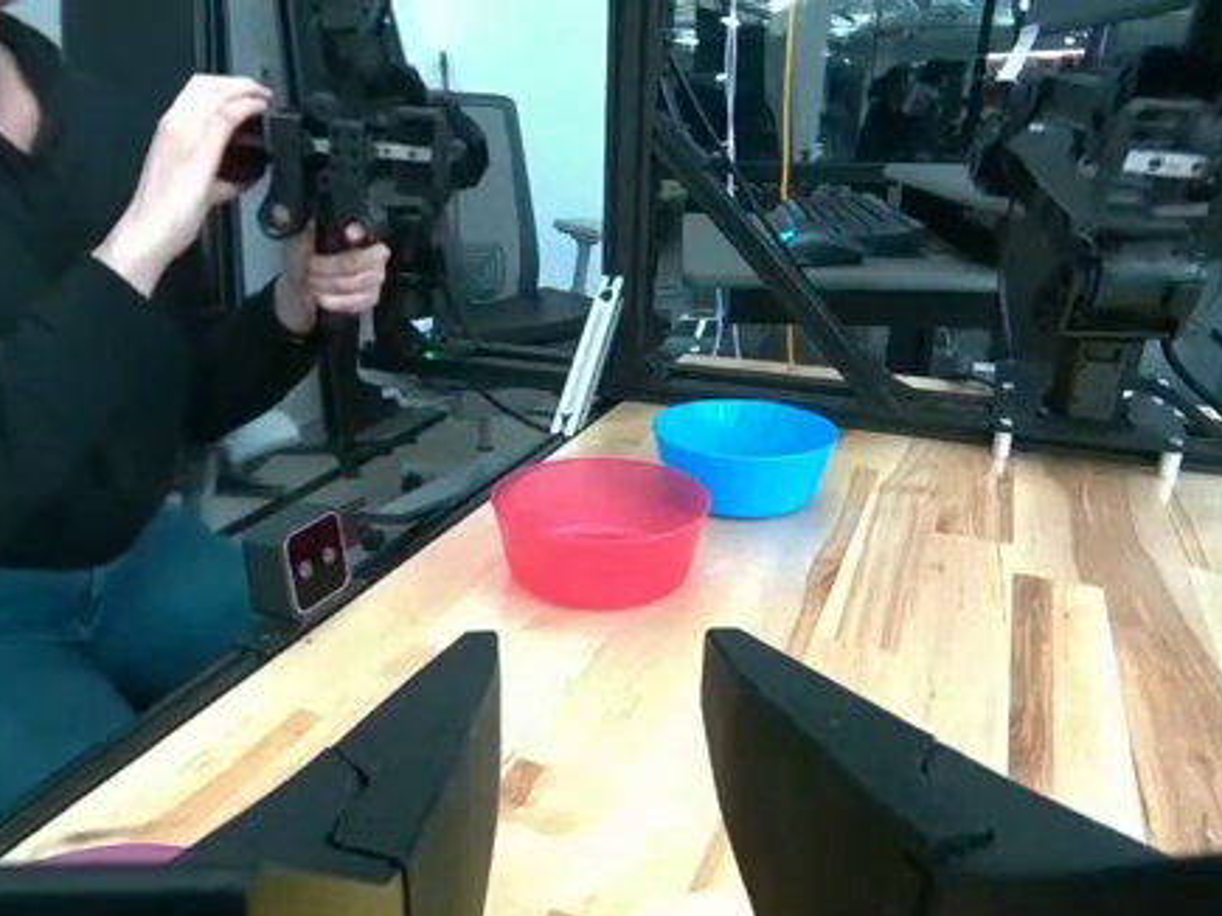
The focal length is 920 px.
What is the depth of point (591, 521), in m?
0.550
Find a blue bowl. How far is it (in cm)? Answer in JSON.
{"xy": [751, 462], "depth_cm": 55.3}
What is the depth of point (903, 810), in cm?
6.4
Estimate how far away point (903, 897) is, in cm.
6.2
